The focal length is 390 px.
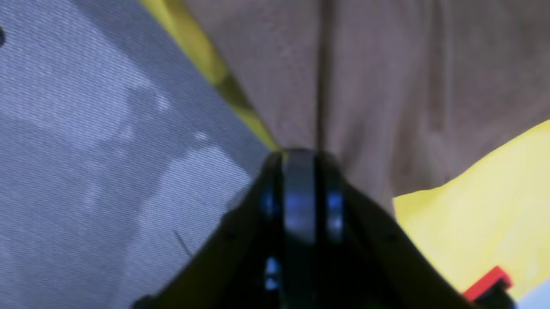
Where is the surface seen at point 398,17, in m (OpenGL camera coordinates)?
(0.047, 0.051, -0.148)

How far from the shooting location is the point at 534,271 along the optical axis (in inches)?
11.60

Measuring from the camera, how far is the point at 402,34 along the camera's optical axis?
0.498 ft

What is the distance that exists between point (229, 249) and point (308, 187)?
25 millimetres

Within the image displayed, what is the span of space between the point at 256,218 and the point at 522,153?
203mm

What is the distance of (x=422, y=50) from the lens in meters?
0.160

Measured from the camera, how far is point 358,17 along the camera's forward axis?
14.3cm

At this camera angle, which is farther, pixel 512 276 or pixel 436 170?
pixel 512 276

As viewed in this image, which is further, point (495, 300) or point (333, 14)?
point (495, 300)

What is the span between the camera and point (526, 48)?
18.5cm

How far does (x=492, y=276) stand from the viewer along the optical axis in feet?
0.886

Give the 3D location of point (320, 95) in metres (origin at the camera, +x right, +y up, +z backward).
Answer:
(0.018, 0.022, -0.152)

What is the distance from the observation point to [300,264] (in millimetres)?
90

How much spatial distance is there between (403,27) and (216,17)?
0.231ft

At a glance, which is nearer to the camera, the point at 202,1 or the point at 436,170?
the point at 202,1

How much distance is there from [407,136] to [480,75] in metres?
0.050

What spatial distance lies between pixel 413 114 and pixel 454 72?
0.029 metres

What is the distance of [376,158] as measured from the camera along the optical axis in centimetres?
16.8

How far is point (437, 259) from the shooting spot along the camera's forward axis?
0.247m

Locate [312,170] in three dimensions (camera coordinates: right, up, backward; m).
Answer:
(0.010, -0.004, -0.097)

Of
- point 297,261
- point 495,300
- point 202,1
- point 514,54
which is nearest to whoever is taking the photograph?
point 297,261

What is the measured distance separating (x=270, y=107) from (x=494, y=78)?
11.9 cm

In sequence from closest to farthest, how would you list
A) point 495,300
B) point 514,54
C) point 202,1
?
point 202,1 → point 514,54 → point 495,300
